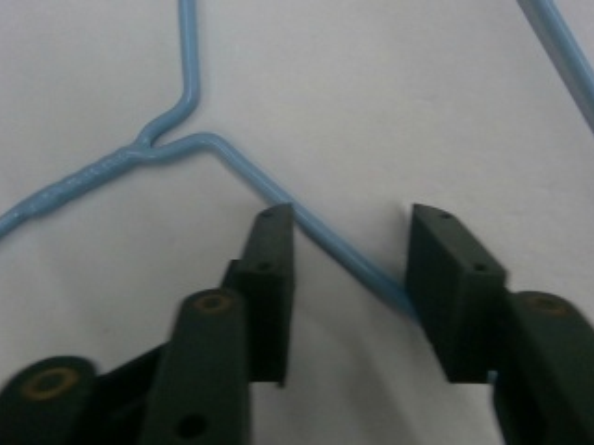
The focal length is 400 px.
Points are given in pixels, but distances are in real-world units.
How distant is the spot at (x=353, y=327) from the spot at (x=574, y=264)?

About 6.3 centimeters apart.

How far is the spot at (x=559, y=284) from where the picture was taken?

Roughly 10.7 centimeters from the viewpoint.

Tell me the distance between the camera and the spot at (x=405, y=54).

About 11.3 centimeters.

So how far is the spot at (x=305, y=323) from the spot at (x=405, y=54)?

It's about 8.1 centimeters.

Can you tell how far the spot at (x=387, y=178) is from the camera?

I'd say 11.2 centimeters.

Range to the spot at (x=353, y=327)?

Estimated at 11.0 centimeters.

